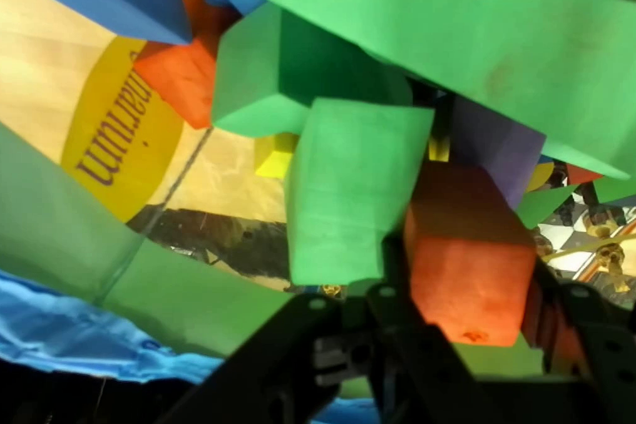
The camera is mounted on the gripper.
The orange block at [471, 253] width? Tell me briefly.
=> I'd say 40 mm.
